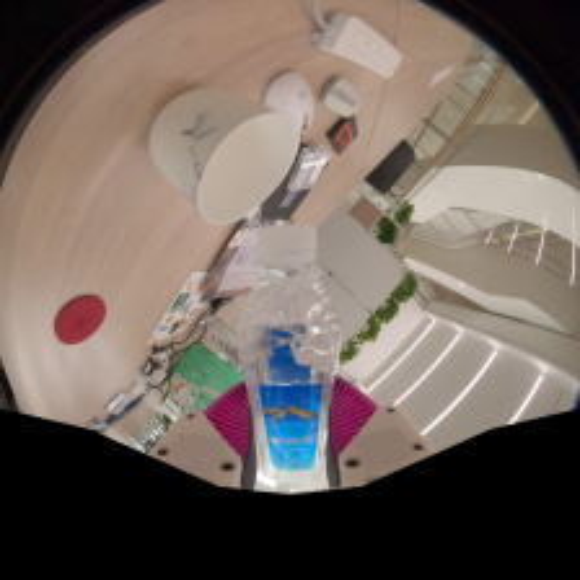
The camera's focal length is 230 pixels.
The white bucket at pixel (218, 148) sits 105 millimeters from the camera.
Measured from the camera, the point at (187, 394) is 687 millimeters away.
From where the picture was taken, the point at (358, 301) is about 2895 millimeters away.
